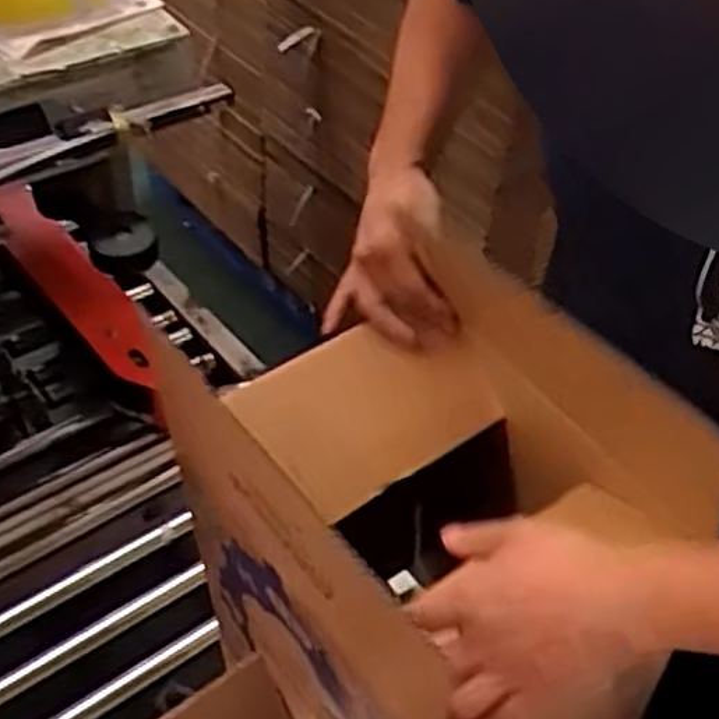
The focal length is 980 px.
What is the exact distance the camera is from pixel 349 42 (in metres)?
1.58

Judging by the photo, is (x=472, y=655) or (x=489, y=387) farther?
(x=489, y=387)

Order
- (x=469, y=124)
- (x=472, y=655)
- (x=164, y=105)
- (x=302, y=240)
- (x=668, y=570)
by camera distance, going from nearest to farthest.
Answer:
1. (x=668, y=570)
2. (x=472, y=655)
3. (x=164, y=105)
4. (x=469, y=124)
5. (x=302, y=240)

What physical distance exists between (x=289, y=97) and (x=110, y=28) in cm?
63.1

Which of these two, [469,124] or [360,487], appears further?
[469,124]

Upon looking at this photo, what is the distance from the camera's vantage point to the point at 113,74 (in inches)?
45.60

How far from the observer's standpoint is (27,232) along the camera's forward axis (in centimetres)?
140.3

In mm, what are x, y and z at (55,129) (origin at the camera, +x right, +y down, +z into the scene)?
(-323, -245, 1087)

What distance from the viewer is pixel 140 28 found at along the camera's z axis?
3.921 ft

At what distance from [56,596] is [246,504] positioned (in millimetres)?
627

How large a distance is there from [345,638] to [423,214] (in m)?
0.36

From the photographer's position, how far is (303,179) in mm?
1901

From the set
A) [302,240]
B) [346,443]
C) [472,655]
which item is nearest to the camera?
[472,655]

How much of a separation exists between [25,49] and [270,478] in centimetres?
72.5

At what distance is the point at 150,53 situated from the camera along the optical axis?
45.71 inches

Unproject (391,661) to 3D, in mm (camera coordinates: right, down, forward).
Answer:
(20, 187, 600)

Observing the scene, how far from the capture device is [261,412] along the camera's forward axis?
80.5 centimetres

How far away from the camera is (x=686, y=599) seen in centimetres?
51.8

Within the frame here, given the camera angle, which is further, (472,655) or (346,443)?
(346,443)

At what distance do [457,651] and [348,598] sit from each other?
0.243 ft

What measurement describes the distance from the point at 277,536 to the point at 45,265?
890mm

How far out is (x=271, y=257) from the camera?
214.2 centimetres

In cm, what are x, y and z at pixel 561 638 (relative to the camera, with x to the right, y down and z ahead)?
(11.6, 15.9, 54.8)
